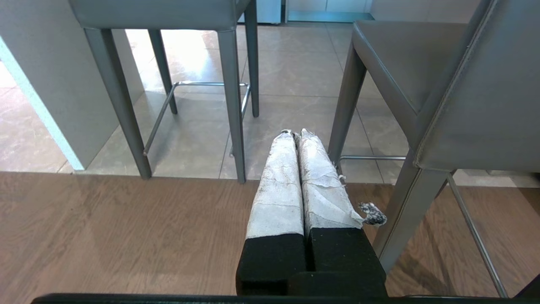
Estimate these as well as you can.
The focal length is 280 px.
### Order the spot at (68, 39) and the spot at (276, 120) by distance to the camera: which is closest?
spot at (68, 39)

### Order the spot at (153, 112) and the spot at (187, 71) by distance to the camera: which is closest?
spot at (153, 112)

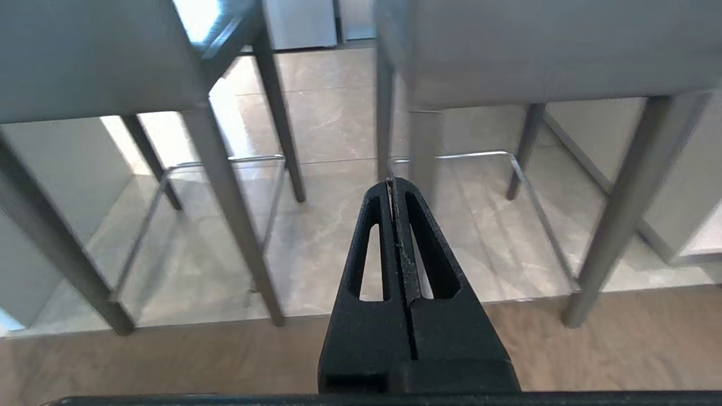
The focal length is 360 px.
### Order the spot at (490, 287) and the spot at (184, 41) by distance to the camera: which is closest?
spot at (184, 41)

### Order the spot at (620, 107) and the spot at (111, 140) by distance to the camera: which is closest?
spot at (620, 107)

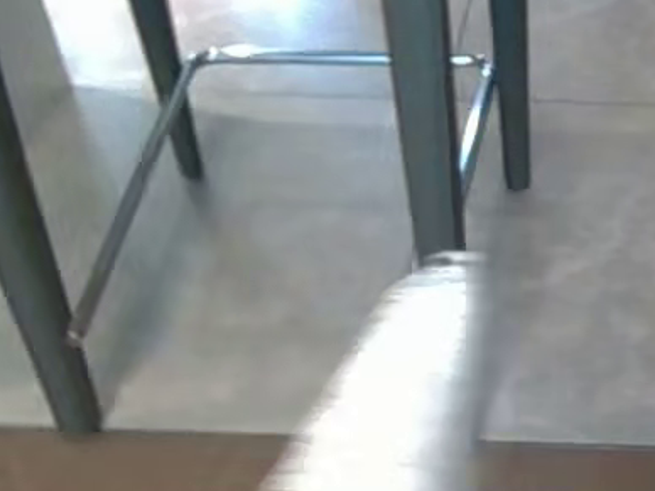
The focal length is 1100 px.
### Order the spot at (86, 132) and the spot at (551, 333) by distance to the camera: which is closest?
spot at (551, 333)

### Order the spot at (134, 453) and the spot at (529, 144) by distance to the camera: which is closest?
spot at (134, 453)

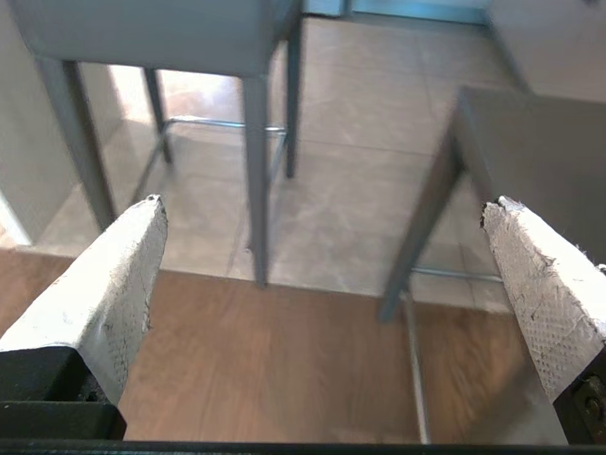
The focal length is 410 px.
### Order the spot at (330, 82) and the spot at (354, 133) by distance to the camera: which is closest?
spot at (354, 133)

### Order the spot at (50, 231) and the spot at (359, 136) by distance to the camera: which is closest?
spot at (50, 231)

